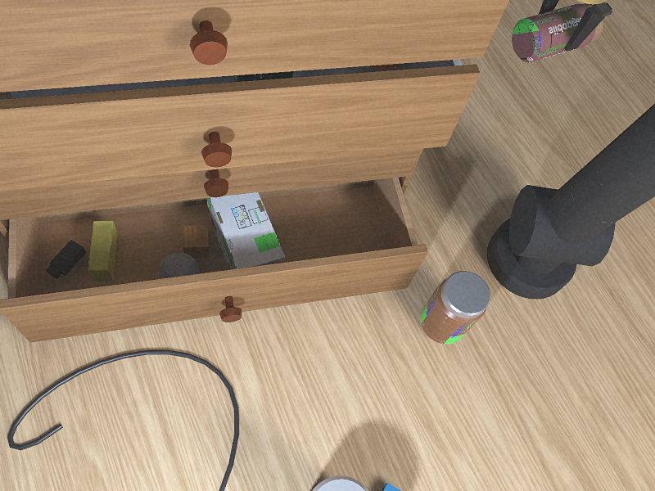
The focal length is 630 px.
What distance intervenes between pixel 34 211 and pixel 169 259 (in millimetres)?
166

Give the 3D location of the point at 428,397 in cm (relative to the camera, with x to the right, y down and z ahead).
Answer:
(13.1, 19.7, 81.6)

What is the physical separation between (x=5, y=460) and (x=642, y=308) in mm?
863

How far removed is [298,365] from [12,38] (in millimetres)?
511

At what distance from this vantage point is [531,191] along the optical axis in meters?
0.81

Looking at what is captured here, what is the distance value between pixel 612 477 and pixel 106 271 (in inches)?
27.26

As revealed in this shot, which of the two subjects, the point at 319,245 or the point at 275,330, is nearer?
the point at 275,330

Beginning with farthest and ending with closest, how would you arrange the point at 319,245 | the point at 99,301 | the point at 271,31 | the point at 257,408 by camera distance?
the point at 319,245
the point at 257,408
the point at 99,301
the point at 271,31

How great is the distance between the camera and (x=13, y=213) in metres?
0.71

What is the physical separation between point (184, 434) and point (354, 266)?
28.9 centimetres

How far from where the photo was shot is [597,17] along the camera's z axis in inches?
33.81

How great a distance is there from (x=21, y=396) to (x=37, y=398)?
0.02 metres

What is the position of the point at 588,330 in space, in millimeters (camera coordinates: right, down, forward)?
(368, 119, 887)

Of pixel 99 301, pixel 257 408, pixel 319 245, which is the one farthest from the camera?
pixel 319 245

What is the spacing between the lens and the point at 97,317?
0.75m

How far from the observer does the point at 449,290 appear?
30.14 inches

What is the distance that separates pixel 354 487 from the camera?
2.134ft

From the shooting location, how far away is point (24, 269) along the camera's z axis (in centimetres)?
76.0

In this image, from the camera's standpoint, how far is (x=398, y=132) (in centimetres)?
63.6

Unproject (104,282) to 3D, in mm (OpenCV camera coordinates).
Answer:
(-292, 49, 824)

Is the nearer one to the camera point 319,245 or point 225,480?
point 225,480

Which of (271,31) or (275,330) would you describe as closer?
(271,31)

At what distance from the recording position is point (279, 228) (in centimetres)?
89.1
